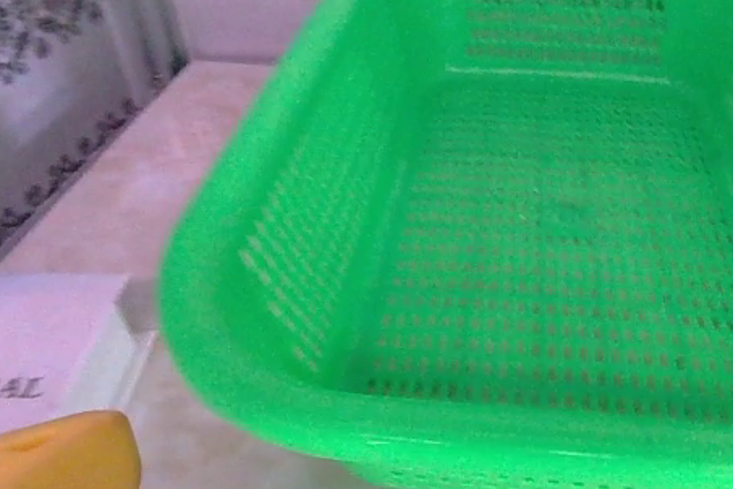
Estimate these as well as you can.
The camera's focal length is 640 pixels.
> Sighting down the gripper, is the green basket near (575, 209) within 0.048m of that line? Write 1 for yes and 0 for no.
0
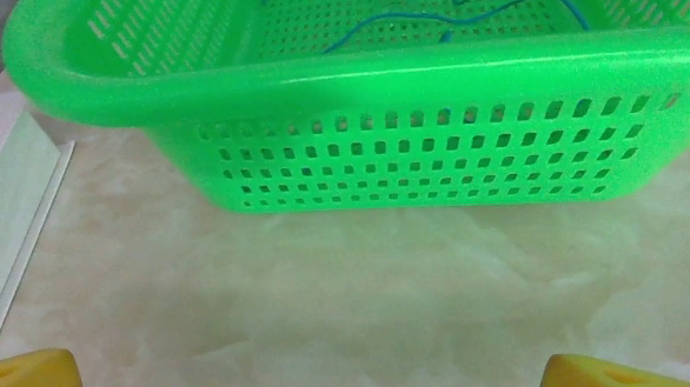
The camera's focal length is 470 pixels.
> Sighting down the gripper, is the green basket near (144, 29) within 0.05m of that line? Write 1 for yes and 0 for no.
0
